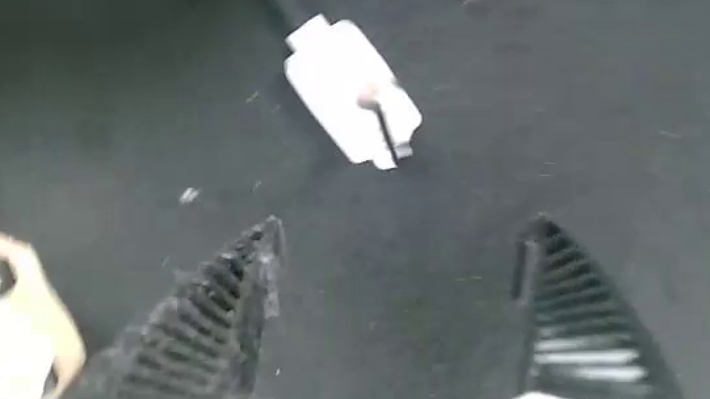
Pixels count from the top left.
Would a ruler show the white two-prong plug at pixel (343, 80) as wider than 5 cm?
no

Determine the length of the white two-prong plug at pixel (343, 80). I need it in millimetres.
71 mm

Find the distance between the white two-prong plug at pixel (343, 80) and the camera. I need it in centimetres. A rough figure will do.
24 cm

